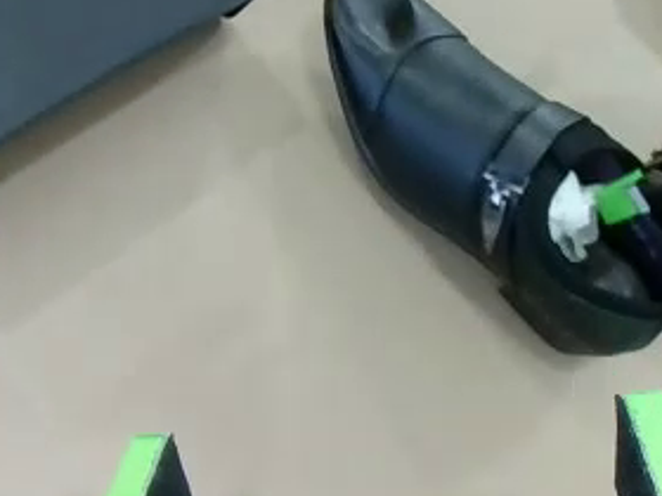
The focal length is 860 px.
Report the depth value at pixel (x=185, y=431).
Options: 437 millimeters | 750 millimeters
437 millimeters
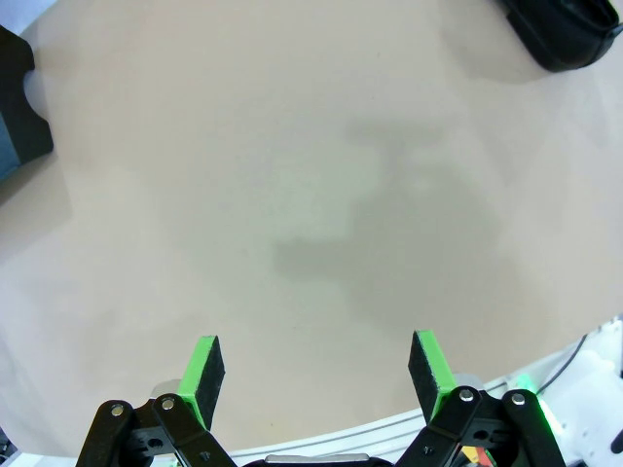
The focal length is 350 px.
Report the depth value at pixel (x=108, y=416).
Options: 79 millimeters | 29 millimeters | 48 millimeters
79 millimeters
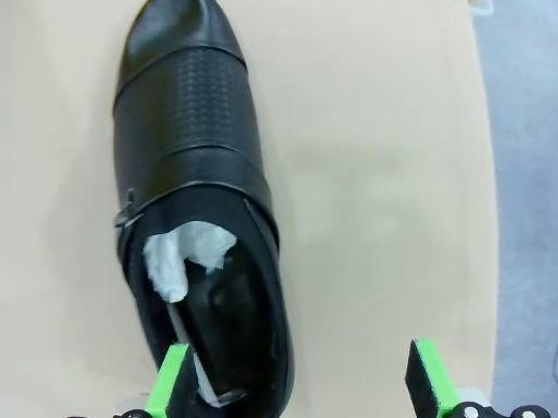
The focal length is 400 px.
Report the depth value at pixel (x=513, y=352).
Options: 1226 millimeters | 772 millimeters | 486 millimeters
1226 millimeters
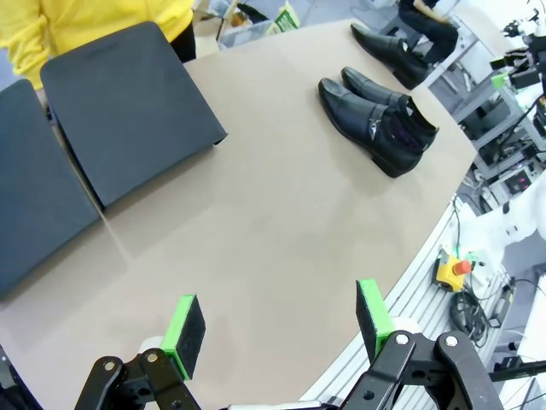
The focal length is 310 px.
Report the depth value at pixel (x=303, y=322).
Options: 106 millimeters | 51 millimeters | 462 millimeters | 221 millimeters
462 millimeters
